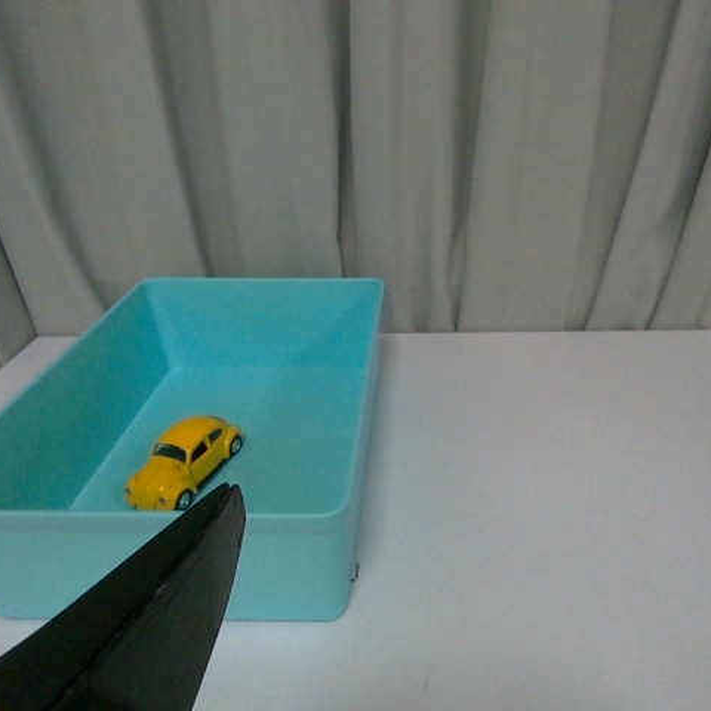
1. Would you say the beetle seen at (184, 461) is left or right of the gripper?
The beetle seen at (184, 461)? left.
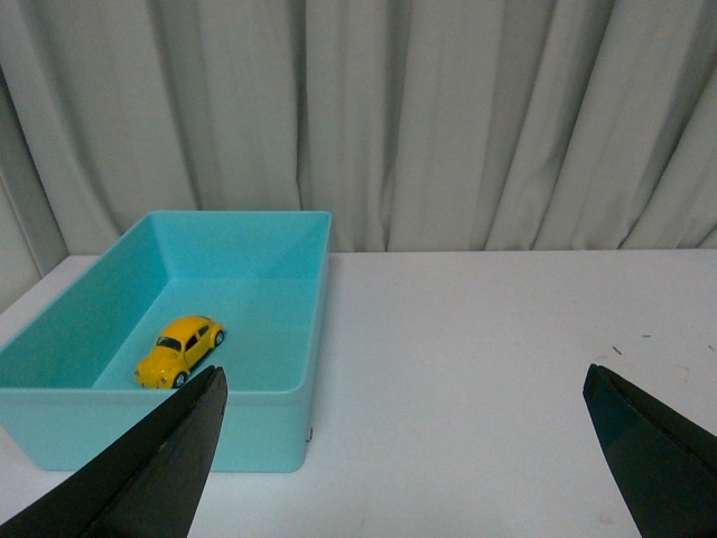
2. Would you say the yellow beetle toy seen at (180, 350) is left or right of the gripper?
The yellow beetle toy seen at (180, 350)? left.
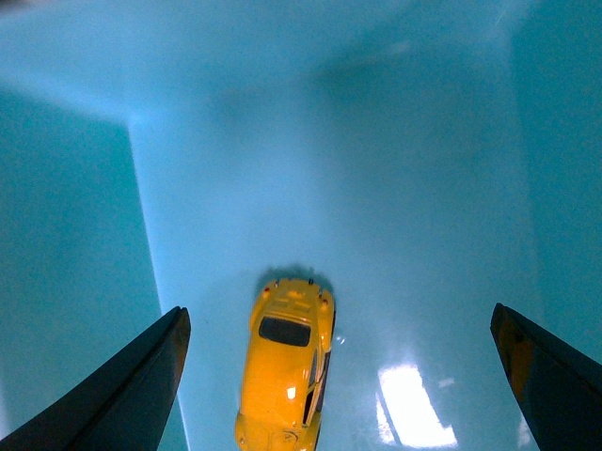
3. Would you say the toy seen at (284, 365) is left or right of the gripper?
The toy seen at (284, 365)? left.
